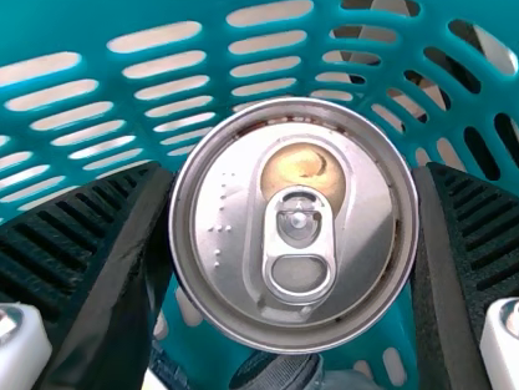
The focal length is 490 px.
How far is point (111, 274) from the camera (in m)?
0.084
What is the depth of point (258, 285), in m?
0.106
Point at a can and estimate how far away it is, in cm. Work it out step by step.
Position in the image: (294, 228)
Opposite edges: (293, 99), (293, 351)
Size in the image = 351 - 99 = 252 px
Physical size ≈ 5.6 cm
Depth = focal length * physical size / size in the image = 490 * 5.6 / 252 = 10.9 cm
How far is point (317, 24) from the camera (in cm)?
15.7
